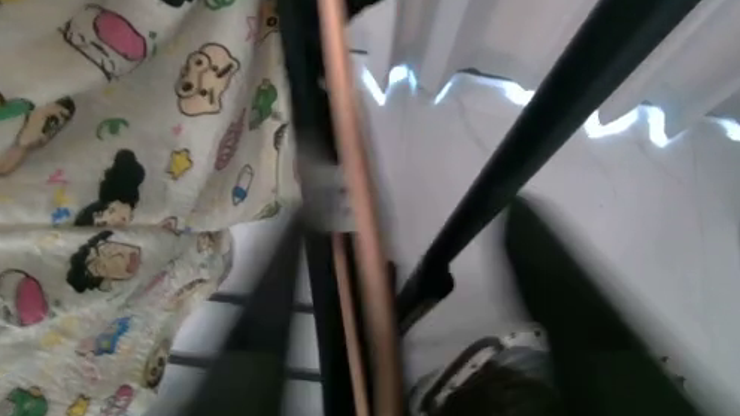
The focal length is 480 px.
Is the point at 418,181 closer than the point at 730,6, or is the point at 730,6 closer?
the point at 730,6

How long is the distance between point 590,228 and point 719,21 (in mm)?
515

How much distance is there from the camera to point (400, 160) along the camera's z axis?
125.1 cm

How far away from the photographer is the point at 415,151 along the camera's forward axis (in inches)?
49.82

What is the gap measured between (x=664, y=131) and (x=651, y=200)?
21.0 cm

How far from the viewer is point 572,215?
121.8 cm

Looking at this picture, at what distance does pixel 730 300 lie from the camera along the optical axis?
115.9 cm

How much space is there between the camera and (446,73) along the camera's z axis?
1.229 m

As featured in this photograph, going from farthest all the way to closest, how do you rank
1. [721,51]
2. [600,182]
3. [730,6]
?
[600,182] → [721,51] → [730,6]

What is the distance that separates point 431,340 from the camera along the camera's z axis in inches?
43.62

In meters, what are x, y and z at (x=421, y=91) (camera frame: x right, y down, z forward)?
(0.139, -0.315, 1.318)

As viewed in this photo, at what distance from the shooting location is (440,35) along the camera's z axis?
1100mm

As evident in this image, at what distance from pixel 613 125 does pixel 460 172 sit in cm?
45.0

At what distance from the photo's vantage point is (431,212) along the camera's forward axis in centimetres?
121.1

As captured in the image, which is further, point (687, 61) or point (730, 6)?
point (687, 61)

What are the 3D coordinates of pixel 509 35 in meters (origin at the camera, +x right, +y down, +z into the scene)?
(0.327, -0.406, 1.138)

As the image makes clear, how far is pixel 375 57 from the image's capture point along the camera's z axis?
1.258 metres

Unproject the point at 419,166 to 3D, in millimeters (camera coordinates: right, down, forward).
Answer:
(129, -107, 1252)

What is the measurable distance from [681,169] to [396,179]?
29.92 inches

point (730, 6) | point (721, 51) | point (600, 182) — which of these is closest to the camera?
point (730, 6)

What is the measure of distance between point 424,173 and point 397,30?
1.159 ft

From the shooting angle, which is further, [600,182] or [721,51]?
[600,182]

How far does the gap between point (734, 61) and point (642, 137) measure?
273mm
